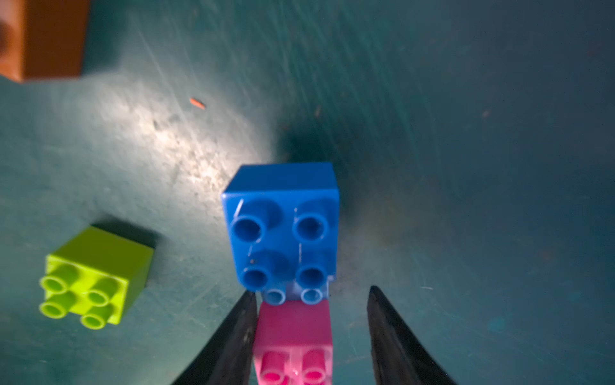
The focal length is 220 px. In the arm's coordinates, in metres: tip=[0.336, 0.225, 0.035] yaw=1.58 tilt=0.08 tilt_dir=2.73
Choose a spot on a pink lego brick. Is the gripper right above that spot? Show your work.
Pink lego brick: at (293, 338)
Going straight down, the gripper lands at: (317, 312)
Gap right in the picture ≈ -0.010 m
Gap up in the picture ≈ 0.004 m
Picture right, in the arm's axes = (cos(yaw), sin(yaw)) = (cos(1.58), sin(1.58)) = (-0.009, 1.000)
Picture up, in the arm's axes = (-sin(yaw), cos(yaw)) = (-1.000, -0.009)
Move = gap right · picture right + gap up · picture up = -0.010 · (-0.009, 1.000) + 0.004 · (-1.000, -0.009) = (-0.004, -0.010) m
New position = tip + move = (0.336, 0.225) + (-0.004, -0.010) = (0.332, 0.215) m
Length of the move = √((-0.004)² + (-0.010)²) = 0.011 m
Lined up (within 0.02 m)? 0.011 < 0.02, so yes
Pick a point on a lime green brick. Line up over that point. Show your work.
Lime green brick: at (93, 284)
Going straight down, the gripper lands at: (317, 312)
Gap right in the picture ≈ -0.100 m
Gap up in the picture ≈ 0.010 m
Picture right, in the arm's axes = (cos(yaw), sin(yaw)) = (cos(1.58), sin(1.58)) = (-0.009, 1.000)
Picture up, in the arm's axes = (-sin(yaw), cos(yaw)) = (-1.000, -0.009)
Move = gap right · picture right + gap up · picture up = -0.100 · (-0.009, 1.000) + 0.010 · (-1.000, -0.009) = (-0.009, -0.100) m
New position = tip + move = (0.336, 0.225) + (-0.009, -0.100) = (0.327, 0.125) m
Length of the move = √((-0.009)² + (-0.100)²) = 0.100 m
Lined up before moving (within 0.02 m)? 0.100 ≥ 0.02, so no
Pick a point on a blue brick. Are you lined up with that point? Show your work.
Blue brick: at (280, 201)
Going straight down, the gripper lands at: (317, 312)
Gap right in the picture ≈ -0.012 m
Gap up in the picture ≈ 0.055 m
Picture right, in the arm's axes = (cos(yaw), sin(yaw)) = (cos(1.58), sin(1.58)) = (-0.009, 1.000)
Picture up, in the arm's axes = (-sin(yaw), cos(yaw)) = (-1.000, -0.009)
Move = gap right · picture right + gap up · picture up = -0.012 · (-0.009, 1.000) + 0.055 · (-1.000, -0.009) = (-0.055, -0.012) m
New position = tip + move = (0.336, 0.225) + (-0.055, -0.012) = (0.281, 0.213) m
Length of the move = √((-0.055)² + (-0.012)²) = 0.056 m
Lined up (within 0.02 m)? 0.056 ≥ 0.02, so no
